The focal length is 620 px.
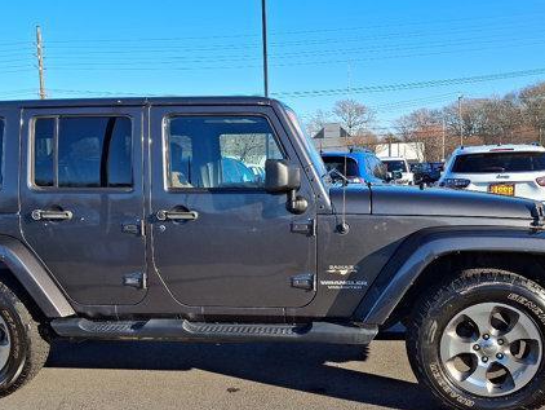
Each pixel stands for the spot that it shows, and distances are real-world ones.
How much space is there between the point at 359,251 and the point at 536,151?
7114mm

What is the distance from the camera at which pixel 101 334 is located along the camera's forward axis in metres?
4.02

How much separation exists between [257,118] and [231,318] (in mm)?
1344

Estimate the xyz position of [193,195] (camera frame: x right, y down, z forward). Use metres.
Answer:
(-0.52, -0.06, 4.01)

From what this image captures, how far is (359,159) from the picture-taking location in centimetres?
1058

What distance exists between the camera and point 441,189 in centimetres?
445

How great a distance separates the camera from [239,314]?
4.09m

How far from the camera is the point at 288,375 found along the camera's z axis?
4631 millimetres

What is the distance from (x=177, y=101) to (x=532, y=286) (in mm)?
2511

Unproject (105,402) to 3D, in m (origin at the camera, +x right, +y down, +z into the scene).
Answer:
(-1.16, 1.37, 4.12)

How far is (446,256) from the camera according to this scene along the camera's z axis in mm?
4048

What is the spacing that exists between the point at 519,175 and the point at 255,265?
683 centimetres

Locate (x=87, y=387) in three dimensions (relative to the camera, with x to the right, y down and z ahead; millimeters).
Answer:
(-1378, 1354, 4416)

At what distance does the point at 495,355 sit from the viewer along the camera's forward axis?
3.83m

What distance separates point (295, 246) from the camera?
13.0 ft

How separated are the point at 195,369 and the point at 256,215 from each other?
162 centimetres

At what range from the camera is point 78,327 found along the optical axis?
4.06m

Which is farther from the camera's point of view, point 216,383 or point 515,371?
point 216,383

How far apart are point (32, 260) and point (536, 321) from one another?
325 centimetres
